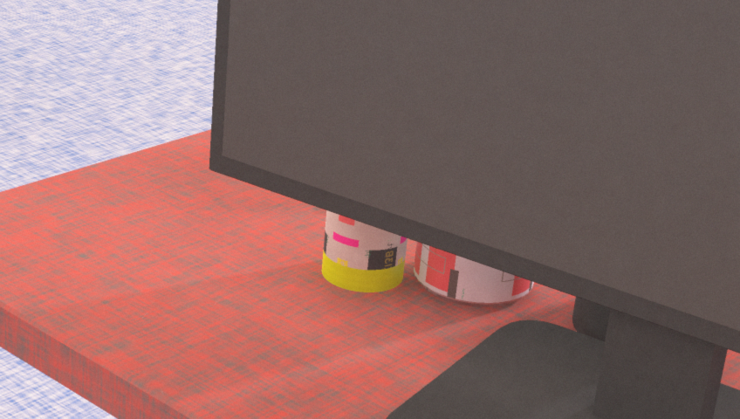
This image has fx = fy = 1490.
### Hey, which is nearer the camera, the surface at (270, 250) or the surface at (398, 232)?
Options: the surface at (398, 232) | the surface at (270, 250)
the surface at (398, 232)

### Can you tell how far the surface at (227, 92) is from the camera?
Options: 460mm | 823mm
823mm

### Compute the norm of the vector from the surface at (698, 117) to the surface at (398, 232).
Options: 183mm | 274mm
183mm

